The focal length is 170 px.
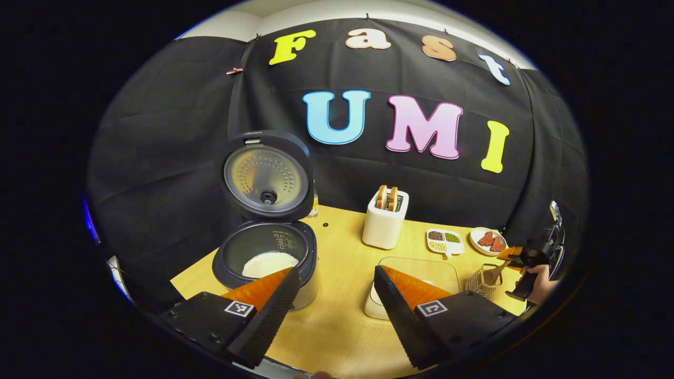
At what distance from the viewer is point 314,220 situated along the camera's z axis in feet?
2.42

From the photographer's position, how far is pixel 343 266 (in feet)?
1.57

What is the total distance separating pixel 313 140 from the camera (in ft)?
2.56

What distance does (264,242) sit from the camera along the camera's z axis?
432 mm

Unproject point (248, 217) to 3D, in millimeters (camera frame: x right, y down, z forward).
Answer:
(-246, 75, 419)

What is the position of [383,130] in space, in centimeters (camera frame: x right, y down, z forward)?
(20.8, -32.1, 69.2)

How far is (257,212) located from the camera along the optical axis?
41.1 centimetres

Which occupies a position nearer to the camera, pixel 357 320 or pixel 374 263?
pixel 357 320

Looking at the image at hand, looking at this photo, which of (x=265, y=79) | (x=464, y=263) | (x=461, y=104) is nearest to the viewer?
(x=464, y=263)

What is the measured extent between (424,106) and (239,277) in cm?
91.3

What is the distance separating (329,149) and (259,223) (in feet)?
1.71

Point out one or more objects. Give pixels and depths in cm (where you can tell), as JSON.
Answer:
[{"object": "rice cooker", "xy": [263, 247], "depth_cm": 43.3}, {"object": "plate", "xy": [474, 238], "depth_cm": 50.1}, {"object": "wooden table", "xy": [337, 315], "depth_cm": 30.3}, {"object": "white toaster", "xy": [385, 221], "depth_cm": 49.6}, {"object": "wire chopstick holder", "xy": [482, 281]}, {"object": "clear rice box", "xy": [421, 271]}]

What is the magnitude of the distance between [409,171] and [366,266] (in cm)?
51.1

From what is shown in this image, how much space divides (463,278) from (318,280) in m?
0.45

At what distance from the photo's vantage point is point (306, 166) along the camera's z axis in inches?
13.15

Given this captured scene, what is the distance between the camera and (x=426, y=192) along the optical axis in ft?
2.37

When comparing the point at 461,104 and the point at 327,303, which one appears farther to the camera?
the point at 461,104

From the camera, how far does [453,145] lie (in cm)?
59.6
